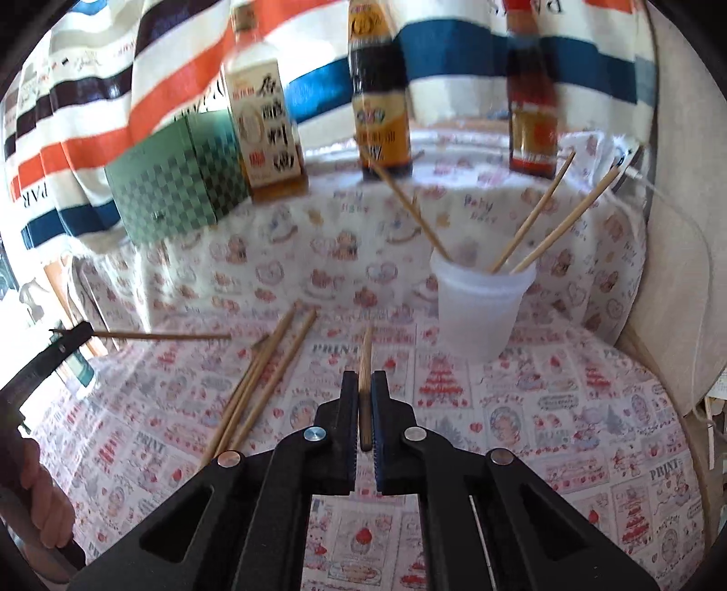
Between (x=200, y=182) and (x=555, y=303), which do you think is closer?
(x=200, y=182)

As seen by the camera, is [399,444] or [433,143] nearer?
[399,444]

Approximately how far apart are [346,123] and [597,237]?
0.331m

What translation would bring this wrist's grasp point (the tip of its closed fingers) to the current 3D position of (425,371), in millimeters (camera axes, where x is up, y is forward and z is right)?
(-26, 129, 59)

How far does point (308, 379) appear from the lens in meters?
0.268

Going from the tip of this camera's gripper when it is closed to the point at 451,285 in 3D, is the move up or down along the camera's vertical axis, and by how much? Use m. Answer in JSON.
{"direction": "up", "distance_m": 0.053}

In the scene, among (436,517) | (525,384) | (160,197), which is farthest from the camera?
(160,197)

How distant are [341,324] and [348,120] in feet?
0.824

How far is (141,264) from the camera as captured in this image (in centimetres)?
32.6

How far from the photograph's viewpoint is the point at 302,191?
0.290m

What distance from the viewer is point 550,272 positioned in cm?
28.3

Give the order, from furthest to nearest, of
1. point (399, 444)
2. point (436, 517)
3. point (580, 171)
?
point (580, 171)
point (399, 444)
point (436, 517)

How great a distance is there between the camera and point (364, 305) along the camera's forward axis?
0.344 metres

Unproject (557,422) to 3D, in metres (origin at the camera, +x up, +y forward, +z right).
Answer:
(-0.100, 0.184, 0.169)

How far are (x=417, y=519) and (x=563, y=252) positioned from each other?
315 mm

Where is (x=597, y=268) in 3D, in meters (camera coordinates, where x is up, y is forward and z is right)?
(0.050, 0.266, 0.304)

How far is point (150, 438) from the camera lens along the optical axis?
0.686 feet

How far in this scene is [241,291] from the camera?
1.133 feet

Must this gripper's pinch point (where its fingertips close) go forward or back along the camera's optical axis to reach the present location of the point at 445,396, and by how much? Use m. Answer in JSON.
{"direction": "forward", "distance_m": 0.103}

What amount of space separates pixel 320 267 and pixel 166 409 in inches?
9.74

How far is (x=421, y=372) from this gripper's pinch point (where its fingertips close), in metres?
0.143

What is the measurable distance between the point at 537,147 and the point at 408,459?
1.079 ft

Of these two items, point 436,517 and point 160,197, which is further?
point 160,197

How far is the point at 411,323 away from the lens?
318mm

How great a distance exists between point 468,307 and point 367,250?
128 mm

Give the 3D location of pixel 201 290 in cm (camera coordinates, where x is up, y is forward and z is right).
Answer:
(2.3, 35.1, -23.2)

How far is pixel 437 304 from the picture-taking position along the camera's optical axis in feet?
1.087
